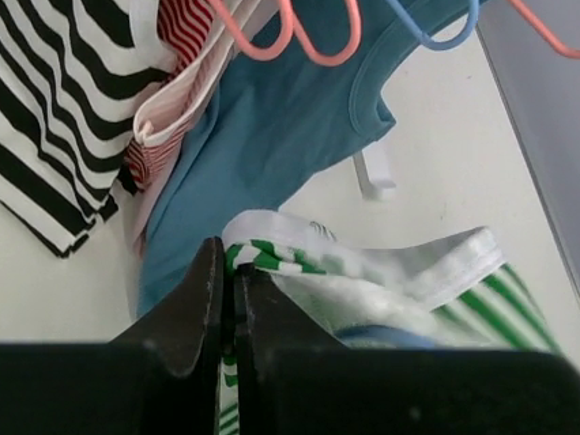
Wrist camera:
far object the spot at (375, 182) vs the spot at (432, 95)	spot at (432, 95)
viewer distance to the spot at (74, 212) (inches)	16.7
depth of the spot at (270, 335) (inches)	3.3
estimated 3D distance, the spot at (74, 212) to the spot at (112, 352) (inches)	16.7
